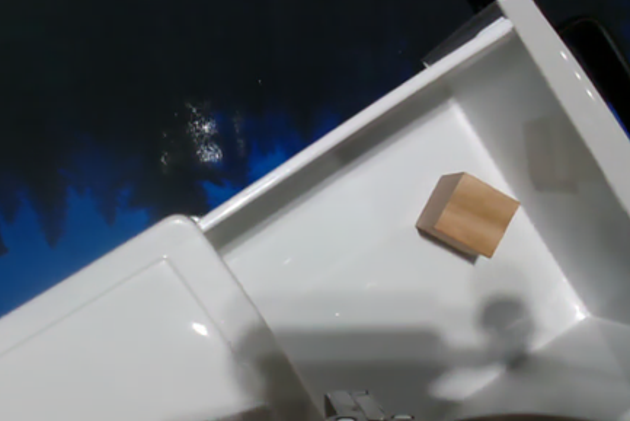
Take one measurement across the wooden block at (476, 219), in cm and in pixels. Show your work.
Actual size: about 3.8 cm
Edges: (430, 194), (503, 234)
Size in the image = sqrt((503 - 430)^2 + (234 - 194)^2) = 83 px
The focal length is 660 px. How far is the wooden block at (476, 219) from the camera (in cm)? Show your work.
Distance from the camera = focal length * actual size / size in the image = 660 * 3.8 / 83 = 30.2 cm
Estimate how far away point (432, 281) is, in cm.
33.1
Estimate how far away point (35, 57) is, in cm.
42.1
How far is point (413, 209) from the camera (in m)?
0.33
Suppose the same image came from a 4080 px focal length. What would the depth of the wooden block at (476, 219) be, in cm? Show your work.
Distance from the camera = focal length * actual size / size in the image = 4080 * 3.8 / 83 = 186.8 cm
